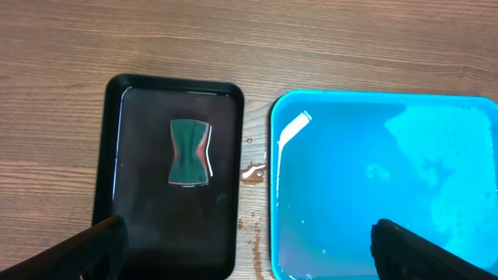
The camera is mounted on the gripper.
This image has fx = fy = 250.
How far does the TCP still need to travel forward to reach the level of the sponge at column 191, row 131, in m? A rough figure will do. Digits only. 0.25
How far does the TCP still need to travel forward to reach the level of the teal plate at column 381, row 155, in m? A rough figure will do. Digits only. 0.29
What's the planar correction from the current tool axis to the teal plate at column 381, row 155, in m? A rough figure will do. right by 0.22 / down by 0.13
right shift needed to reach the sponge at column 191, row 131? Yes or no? No
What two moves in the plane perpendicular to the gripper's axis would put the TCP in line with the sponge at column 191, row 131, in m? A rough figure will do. left by 0.08 / down by 0.07
